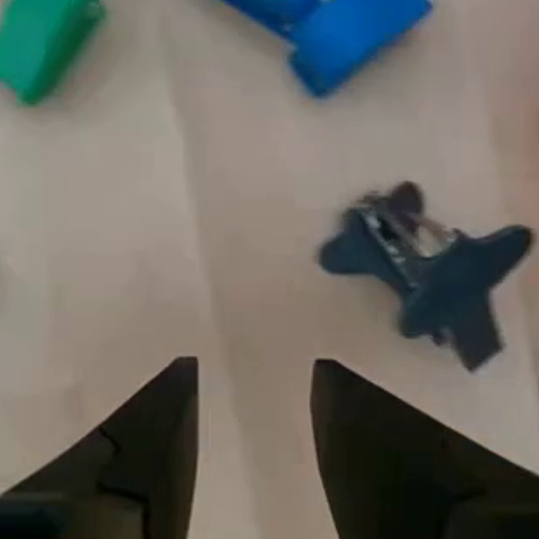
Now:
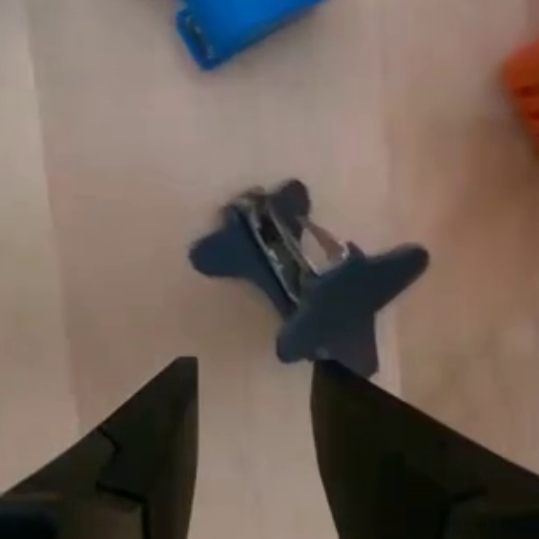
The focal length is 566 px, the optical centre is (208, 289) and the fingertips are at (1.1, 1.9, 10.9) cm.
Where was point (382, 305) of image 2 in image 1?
[496, 284]
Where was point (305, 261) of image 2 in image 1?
[419, 251]
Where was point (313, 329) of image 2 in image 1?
[430, 306]
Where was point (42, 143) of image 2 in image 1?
[188, 177]
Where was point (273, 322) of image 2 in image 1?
[396, 309]
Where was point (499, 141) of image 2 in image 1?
out of view
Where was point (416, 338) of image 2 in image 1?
out of view
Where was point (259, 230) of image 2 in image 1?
[379, 229]
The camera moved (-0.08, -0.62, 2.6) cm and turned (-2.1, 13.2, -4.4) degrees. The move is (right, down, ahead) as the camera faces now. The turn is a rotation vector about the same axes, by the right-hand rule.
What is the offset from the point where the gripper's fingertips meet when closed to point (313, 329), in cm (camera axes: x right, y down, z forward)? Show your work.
Same point in image 1: (430, 306)
Lens distortion: small
Without the rotation = (430, 306) rotated by (2.1, -13.2, 4.4) degrees = (289, 296)
Shift in y = 296 − 329 = -33 px
Pixels from centre = 296 − 289 = 7 px
Depth = (focal length × move down − pixels from centre × move ahead) ÷ shift = (566 × (-0.62) − 7 × 2.6) ÷ (-33) = (-350.92 − 18.2) ÷ (-33) = -369.12 ÷ (-33) = 11.2 cm
Right of the camera = (x − centre x) × depth ÷ focal length = (313 − 208) × 11.2 ÷ 566 = 2.1 cm
Down from the camera = (y − centre y) × depth ÷ focal length = (329 − 289) × 11.2 ÷ 566 = 0.8 cm
Offset = (right, down, depth) − fingertips = (2.1, 0.8, 11.2) − (1.1, 1.9, 10.9) = (1.0, -1.1, 0.3) cm
Between the fingers? maybe
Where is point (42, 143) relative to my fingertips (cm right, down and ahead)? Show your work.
Same point in image 1: (188, 177)
Lens distortion: small, but there's too little parallax to triangulate reliably
Depth by eye ≈ 13.9 cm
Right of the camera = (x − centre x) × depth ÷ focal length = (42 − 208) × 13.9 ÷ 566 = -4.1 cm
Down from the camera = (y − centre y) × depth ÷ focal length = (143 − 289) × 13.9 ÷ 566 = -3.6 cm
Offset = (right, down, depth) − fingertips = (-4.1, -3.6, 13.9) − (1.1, 1.9, 10.9) = (-5.2, -5.5, 3.0) cm
Between the fingers? no
